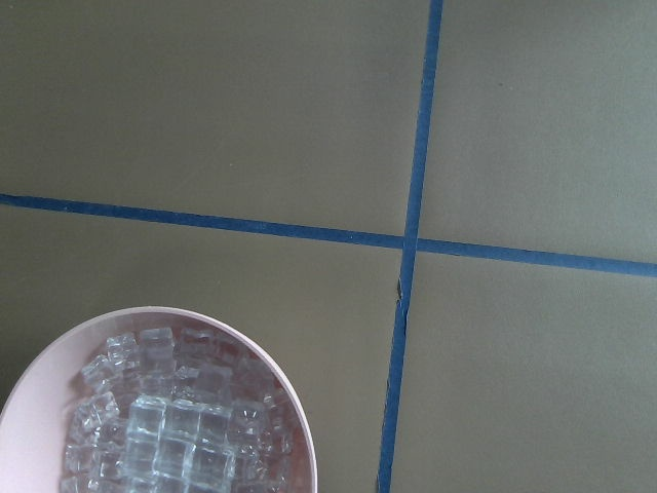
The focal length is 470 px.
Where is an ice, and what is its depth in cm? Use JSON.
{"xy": [181, 415], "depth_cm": 32.3}
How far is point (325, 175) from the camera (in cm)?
38.7
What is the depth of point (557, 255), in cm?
36.6
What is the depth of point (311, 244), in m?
0.383
